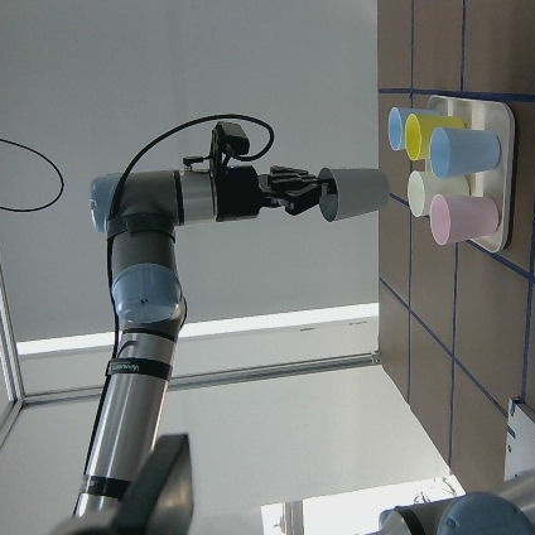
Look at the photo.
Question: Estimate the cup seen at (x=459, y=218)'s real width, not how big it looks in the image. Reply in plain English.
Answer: My estimate is 6.3 cm.

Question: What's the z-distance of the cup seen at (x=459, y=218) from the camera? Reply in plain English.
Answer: I'd estimate 84.1 cm.

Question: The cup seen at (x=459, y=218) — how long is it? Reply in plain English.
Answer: It comes to about 9.9 cm.

